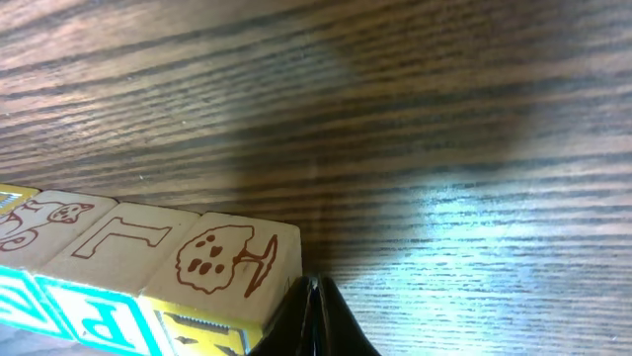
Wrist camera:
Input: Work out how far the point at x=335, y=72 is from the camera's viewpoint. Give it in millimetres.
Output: It's roughly 64 millimetres from the lens.
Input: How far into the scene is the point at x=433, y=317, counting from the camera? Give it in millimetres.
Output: Roughly 97 millimetres from the viewpoint.
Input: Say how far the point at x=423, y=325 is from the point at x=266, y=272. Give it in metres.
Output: Around 0.056 metres, point to point.
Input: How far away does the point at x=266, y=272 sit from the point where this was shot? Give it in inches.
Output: About 3.0 inches.
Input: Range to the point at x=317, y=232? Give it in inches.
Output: Maybe 3.5 inches.
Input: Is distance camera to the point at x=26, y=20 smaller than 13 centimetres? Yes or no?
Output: Yes.
